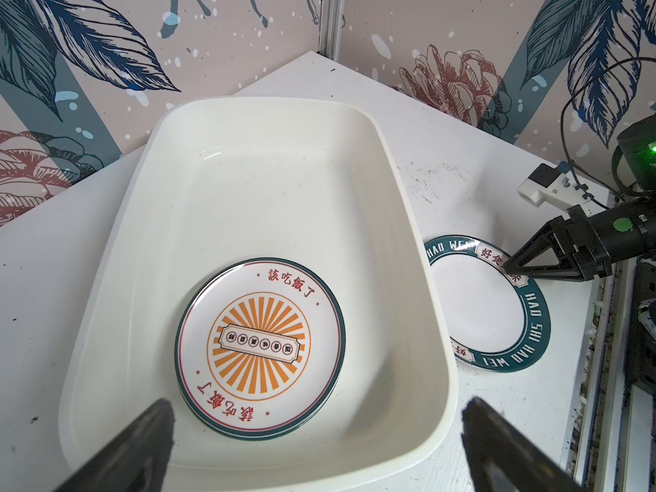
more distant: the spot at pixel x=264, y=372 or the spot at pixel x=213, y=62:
the spot at pixel x=213, y=62
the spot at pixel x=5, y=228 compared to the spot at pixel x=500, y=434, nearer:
the spot at pixel x=500, y=434
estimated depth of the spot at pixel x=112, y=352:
27cm
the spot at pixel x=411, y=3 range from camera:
62cm
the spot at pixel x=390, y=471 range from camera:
22cm
